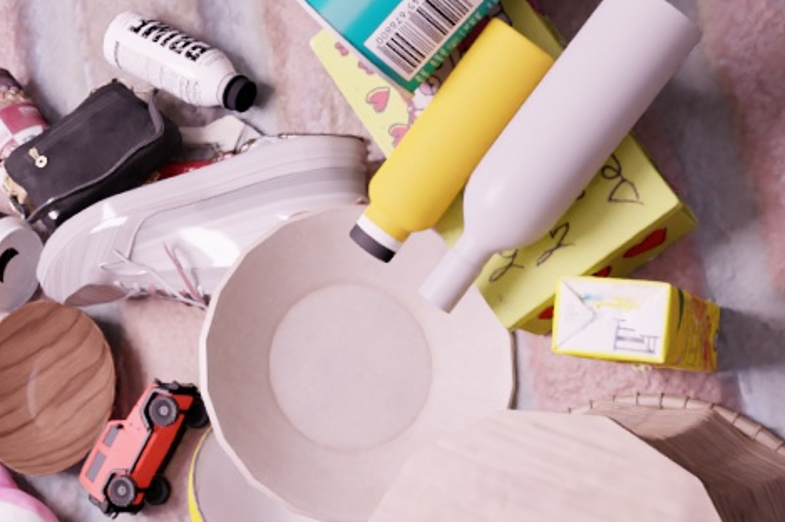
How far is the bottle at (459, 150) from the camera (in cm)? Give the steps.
Edge pixels: (522, 34), (368, 252)
Actual size across the line of sight ~ 14.7 cm
Size in the image = sqrt((522 - 368)**2 + (252 - 34)**2) = 267 px
Focal length ~ 1540 px
Distance = focal length * actual size / size in the image = 1540 * 14.7 / 267 = 84.8 cm
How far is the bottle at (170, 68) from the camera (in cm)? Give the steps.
Edge pixels: (106, 29), (255, 101)
Actual size across the line of sight ~ 11.2 cm
Size in the image = sqrt((255 - 106)**2 + (101 - 29)**2) = 165 px
Distance = focal length * actual size / size in the image = 1540 * 11.2 / 165 = 104.5 cm
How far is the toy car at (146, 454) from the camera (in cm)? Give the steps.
Edge pixels: (185, 383), (107, 514)
Actual size across the line of sight ~ 10.0 cm
Size in the image = sqrt((185 - 107)**2 + (514 - 383)**2) = 152 px
Distance = focal length * actual size / size in the image = 1540 * 10.0 / 152 = 101.3 cm
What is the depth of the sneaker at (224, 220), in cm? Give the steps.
Edge pixels: (45, 295), (369, 169)
Actual size across the line of sight ~ 22.0 cm
Size in the image = sqrt((369 - 45)**2 + (295 - 169)**2) = 348 px
Distance = focal length * actual size / size in the image = 1540 * 22.0 / 348 = 97.4 cm
